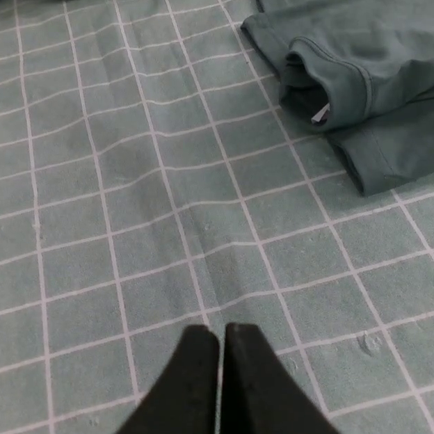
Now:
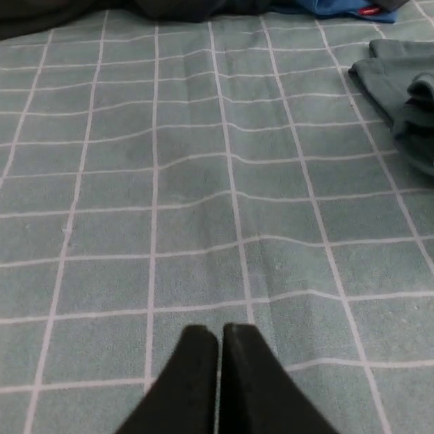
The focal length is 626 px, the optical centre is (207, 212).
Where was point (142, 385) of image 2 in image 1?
[124, 340]
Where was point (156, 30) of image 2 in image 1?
[65, 8]
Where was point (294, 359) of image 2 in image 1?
[228, 298]
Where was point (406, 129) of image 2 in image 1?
[288, 92]
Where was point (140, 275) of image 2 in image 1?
[103, 253]
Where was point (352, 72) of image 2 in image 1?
[244, 28]
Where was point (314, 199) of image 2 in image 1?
[227, 161]
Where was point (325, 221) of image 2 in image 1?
[238, 179]
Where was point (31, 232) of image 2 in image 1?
[8, 232]
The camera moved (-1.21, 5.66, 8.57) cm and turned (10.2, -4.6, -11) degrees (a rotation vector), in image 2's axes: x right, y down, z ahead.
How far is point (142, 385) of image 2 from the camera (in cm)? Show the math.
Match in image 1: (124, 340)
Lens distortion: small
With the camera's turn undone = (124, 340) rotated by (-10.2, 4.6, 11) degrees = (137, 445)
Parallax in y = 445 - 385 = 60 px
Pixels from centre = 445 - 212 = 233 px
Depth = (focal length * move down - pixels from centre * move ahead) / parallax = (626 * 5.66 - 233 * 8.57) / 60 = (3543.16 - 1996.81) / 60 = 1546.35 / 60 = 25.8 cm
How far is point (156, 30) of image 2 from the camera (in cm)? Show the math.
Match in image 1: (65, 8)
Lens distortion: small
With the camera's turn undone = (65, 8) rotated by (-10.2, 4.6, 11) degrees = (150, 110)
Parallax in y = 110 - 30 = 80 px
Pixels from centre = 110 - 212 = -102 px
Depth = (focal length * move down - pixels from centre * move ahead) / parallax = (626 * 5.66 - (-102) * 8.57) / 80 = (3543.16 - (-874.14)) / 80 = 4417.3 / 80 = 55.2 cm
